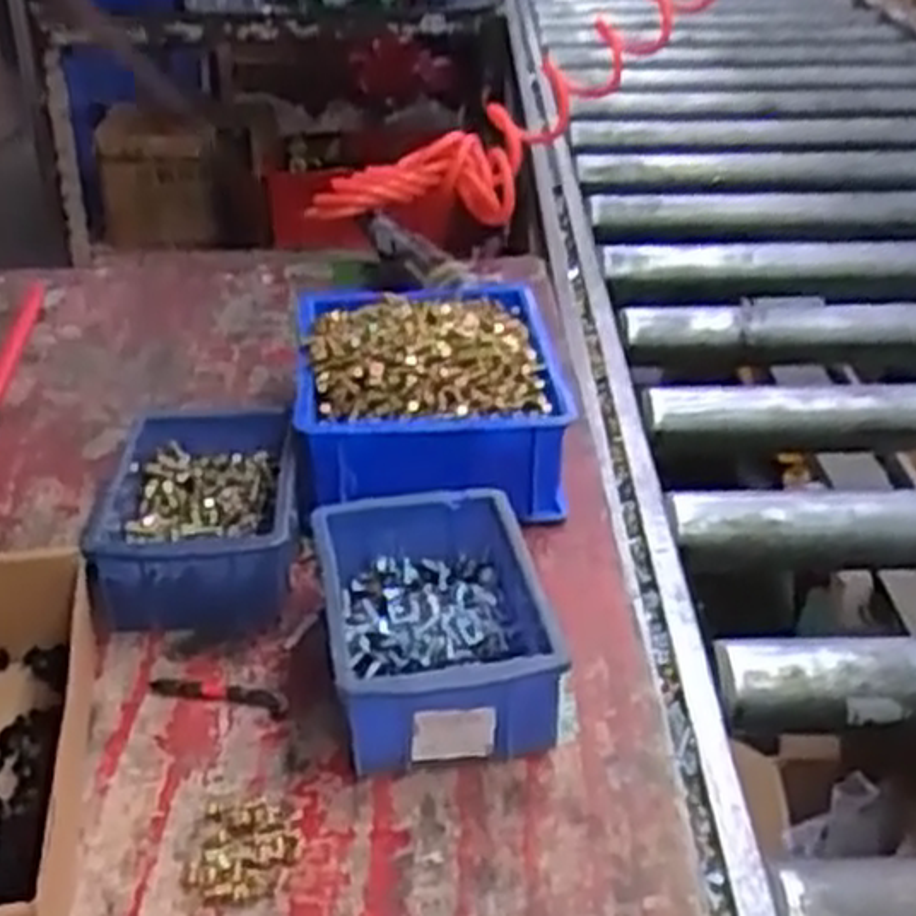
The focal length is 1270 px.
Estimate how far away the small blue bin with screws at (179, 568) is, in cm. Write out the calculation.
Endpoints: (194, 411), (194, 631)
Real size ≈ 11.5 cm
Size in pixels = 631 − 411 = 220 px
Distance = focal length × real size / size in pixels = 1270 × 11.5 / 220 = 66.4 cm
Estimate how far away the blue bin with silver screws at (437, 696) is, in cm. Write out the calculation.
Endpoints: (426, 493), (464, 758)
Real size ≈ 12.1 cm
Size in pixels = √((464 − 426)² + (758 − 493)²) = 268 px
Distance = focal length × real size / size in pixels = 1270 × 12.1 / 268 = 57.3 cm
